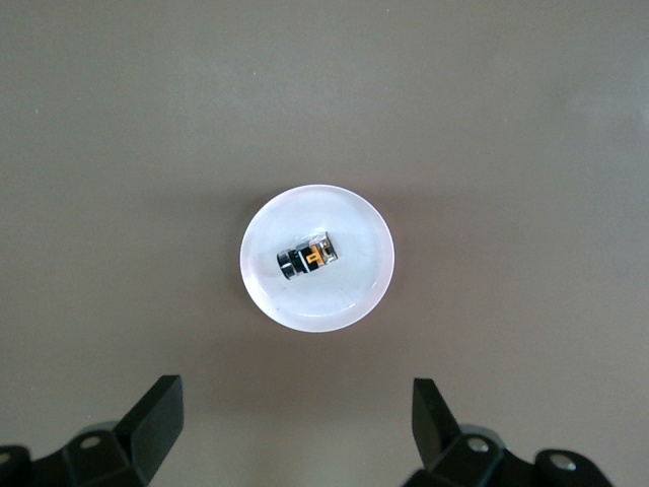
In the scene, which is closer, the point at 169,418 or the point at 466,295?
the point at 169,418

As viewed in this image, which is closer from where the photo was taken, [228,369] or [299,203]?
[299,203]

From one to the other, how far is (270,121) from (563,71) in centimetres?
34.3

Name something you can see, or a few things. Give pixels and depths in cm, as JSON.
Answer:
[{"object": "orange switch", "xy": [309, 258], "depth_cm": 45.1}, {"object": "pale pink plate", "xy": [345, 304], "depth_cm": 50.1}]

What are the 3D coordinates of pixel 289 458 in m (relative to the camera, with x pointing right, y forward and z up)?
(-0.053, 0.555, -0.303)

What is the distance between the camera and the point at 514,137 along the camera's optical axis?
1.527 feet

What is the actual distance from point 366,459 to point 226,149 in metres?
0.466

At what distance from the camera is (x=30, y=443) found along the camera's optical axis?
0.522m

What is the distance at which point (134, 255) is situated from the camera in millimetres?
471

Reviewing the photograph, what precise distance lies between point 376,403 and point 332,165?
1.078 feet

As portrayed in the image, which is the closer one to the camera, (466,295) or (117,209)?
(117,209)

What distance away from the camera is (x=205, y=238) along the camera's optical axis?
47.2 centimetres

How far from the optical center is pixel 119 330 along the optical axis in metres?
0.493

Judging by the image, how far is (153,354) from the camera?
0.504 meters

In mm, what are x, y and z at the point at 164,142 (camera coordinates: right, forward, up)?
(-183, 441, 116)

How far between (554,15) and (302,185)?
0.339 meters

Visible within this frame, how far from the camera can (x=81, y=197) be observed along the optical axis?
45.0cm

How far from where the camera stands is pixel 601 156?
478 mm
